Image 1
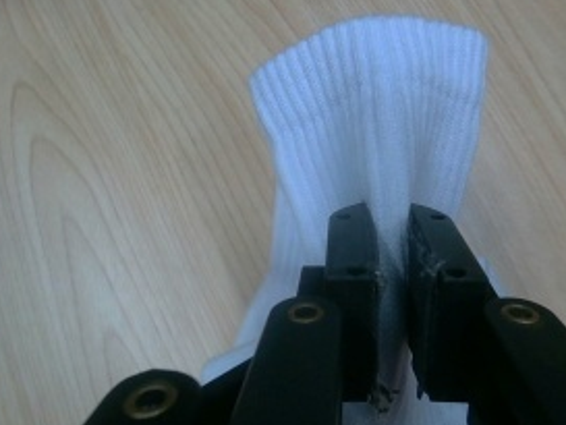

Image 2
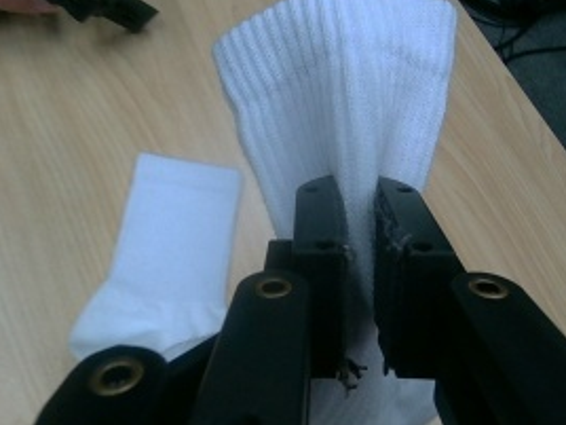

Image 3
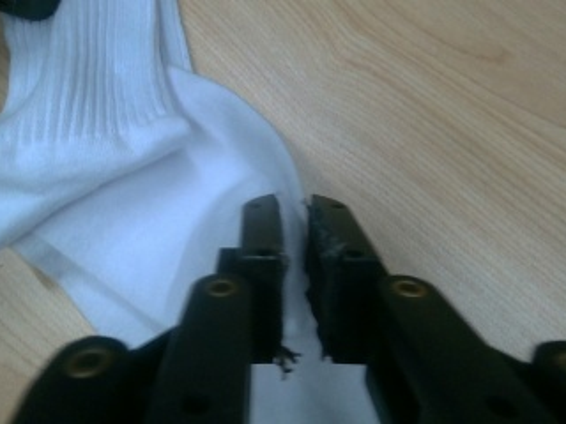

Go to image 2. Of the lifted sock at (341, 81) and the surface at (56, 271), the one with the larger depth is the surface at (56, 271).
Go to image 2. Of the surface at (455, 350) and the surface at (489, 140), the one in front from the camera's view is the surface at (455, 350).
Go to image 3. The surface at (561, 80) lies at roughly 16.4cm from the camera.
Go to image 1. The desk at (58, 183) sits 19.3cm from the camera.
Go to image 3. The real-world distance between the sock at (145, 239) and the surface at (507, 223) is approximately 13.0cm.
